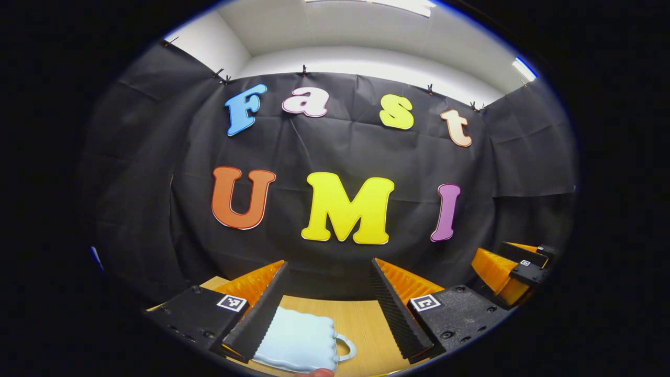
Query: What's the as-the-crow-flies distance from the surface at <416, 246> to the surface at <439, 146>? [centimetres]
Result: 54.9cm
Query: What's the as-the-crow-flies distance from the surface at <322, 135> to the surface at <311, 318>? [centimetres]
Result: 83.7cm
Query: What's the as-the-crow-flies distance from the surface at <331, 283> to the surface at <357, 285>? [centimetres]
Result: 11.6cm
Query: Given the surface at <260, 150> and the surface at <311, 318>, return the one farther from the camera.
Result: The surface at <260, 150>
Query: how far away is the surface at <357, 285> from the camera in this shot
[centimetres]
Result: 61.3cm
